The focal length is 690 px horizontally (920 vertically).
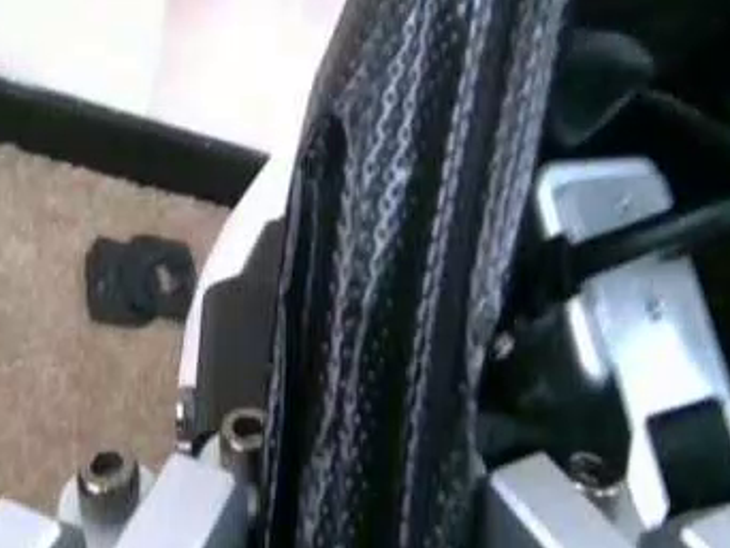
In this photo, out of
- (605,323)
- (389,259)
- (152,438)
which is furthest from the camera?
(152,438)

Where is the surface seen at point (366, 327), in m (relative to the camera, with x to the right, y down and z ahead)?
(0.000, 0.004, 0.076)

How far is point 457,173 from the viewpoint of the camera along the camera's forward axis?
0.248 ft

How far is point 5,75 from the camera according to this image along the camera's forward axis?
47.8 cm

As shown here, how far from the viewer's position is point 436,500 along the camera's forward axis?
81mm

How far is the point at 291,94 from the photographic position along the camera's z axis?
54.9 cm

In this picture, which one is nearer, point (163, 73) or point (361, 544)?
point (361, 544)

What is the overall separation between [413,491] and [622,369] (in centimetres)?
10.8

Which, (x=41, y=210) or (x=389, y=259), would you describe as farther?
(x=41, y=210)

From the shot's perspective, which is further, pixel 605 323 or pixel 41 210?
pixel 41 210

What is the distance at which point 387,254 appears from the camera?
0.08 metres

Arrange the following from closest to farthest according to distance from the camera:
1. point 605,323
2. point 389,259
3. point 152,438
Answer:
1. point 389,259
2. point 605,323
3. point 152,438

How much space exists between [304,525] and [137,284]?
0.47m

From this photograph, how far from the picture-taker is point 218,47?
50.8 centimetres

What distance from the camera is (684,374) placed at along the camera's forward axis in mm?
175

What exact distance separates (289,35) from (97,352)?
22.6cm

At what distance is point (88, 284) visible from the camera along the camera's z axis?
0.49 meters

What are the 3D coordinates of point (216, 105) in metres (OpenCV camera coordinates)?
(-0.118, -0.100, 0.539)

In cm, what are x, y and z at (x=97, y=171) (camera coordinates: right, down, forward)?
(-21.9, -6.3, 54.0)

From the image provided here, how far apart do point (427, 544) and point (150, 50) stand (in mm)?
468

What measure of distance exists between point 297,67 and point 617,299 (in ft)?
1.29

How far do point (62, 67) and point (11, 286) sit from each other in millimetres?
128

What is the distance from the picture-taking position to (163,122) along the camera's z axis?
53.8cm
